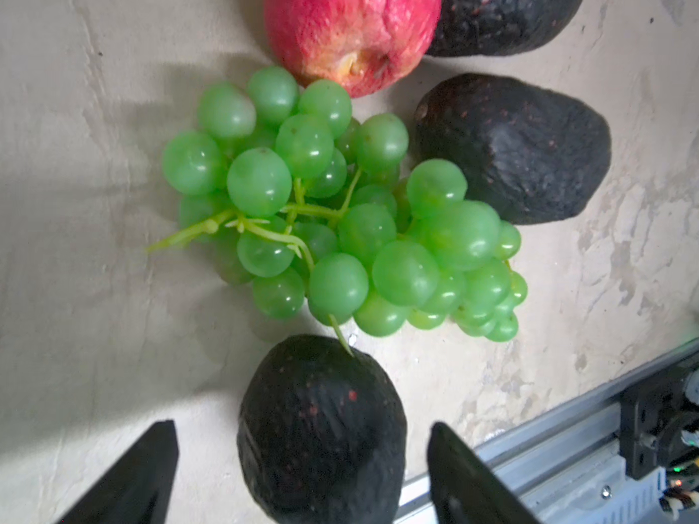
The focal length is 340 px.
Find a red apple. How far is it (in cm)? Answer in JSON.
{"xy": [349, 11], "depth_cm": 9.5}
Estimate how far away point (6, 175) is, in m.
0.109
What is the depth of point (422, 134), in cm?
14.2
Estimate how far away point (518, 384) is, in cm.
21.2
